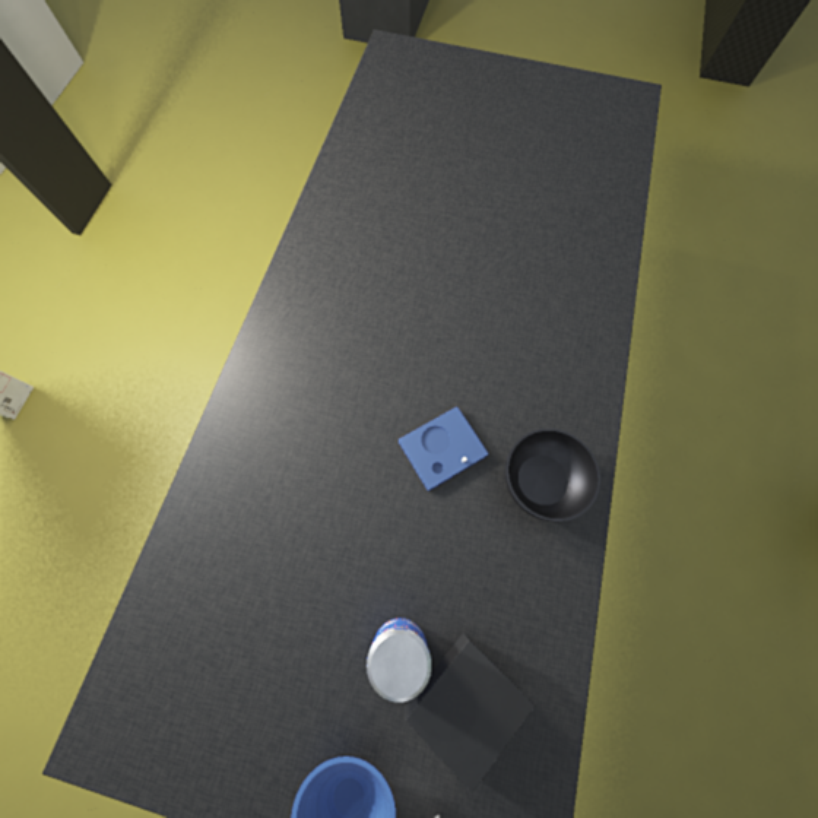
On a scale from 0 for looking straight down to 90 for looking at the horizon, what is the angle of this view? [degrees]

19 deg

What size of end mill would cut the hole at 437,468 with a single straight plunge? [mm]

17 mm

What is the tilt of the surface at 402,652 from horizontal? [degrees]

0 deg

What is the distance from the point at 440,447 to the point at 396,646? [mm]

272 mm

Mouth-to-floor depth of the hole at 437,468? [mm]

8 mm

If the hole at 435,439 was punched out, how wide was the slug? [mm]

42 mm

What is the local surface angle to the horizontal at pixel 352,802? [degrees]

1 deg

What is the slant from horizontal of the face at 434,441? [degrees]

0 deg

